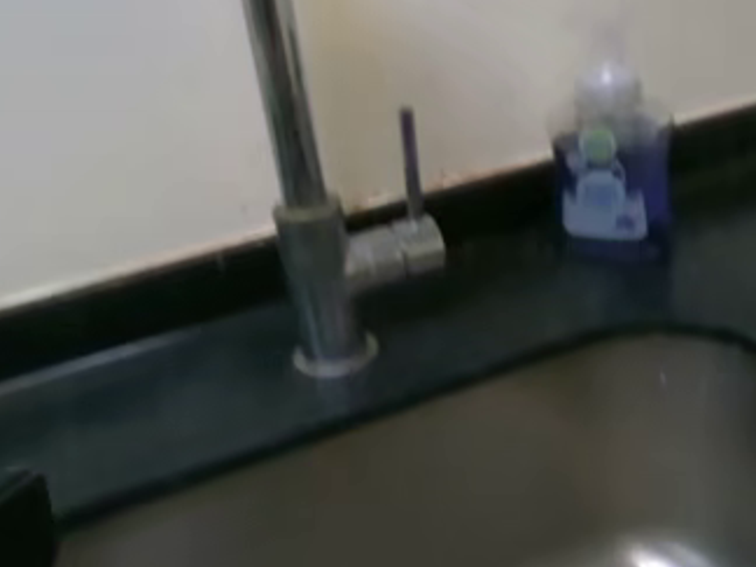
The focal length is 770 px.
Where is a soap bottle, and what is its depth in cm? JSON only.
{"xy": [614, 192], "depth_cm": 53.8}
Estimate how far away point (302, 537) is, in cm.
40.1
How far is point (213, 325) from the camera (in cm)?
49.6
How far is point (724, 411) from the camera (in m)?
0.453
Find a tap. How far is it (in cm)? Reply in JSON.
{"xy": [339, 264], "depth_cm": 42.4}
